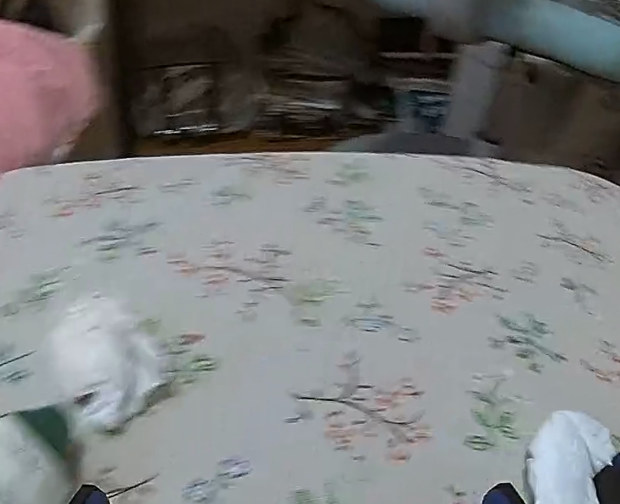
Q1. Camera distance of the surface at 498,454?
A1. 171 millimeters

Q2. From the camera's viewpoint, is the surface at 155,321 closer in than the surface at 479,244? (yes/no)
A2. yes

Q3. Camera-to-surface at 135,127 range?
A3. 1260 millimeters

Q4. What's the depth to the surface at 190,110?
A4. 1277 millimeters

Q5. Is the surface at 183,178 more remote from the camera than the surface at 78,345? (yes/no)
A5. yes

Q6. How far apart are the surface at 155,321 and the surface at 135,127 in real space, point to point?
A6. 1174 millimeters

